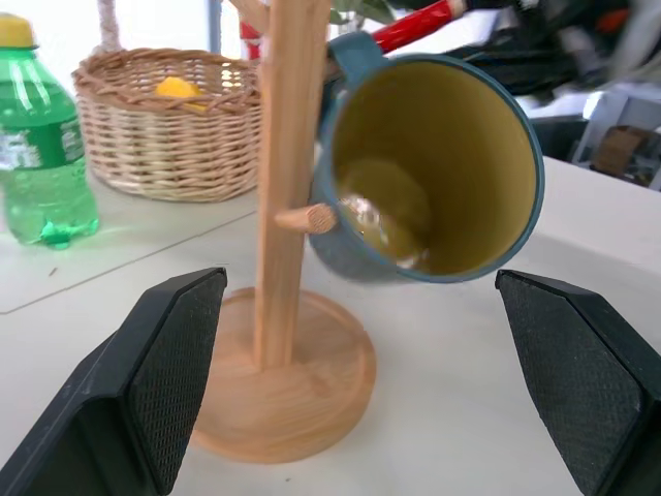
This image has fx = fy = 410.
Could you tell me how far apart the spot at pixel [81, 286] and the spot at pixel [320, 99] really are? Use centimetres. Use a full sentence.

As the crow flies, the spot at pixel [81, 286] to the spot at pixel [320, 99] is 24.2 centimetres.

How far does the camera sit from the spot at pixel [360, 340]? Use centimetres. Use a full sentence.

From where the picture was taken, the spot at pixel [360, 340] is about 26.9 centimetres away.

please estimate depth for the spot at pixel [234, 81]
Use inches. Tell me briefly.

The depth of the spot at pixel [234, 81] is 18.7 inches.

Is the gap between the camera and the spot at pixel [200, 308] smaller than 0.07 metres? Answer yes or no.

no

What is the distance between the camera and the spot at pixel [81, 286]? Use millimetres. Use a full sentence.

Looking through the camera, the spot at pixel [81, 286] is about 298 millimetres away.

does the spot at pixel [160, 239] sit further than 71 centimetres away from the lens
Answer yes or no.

no

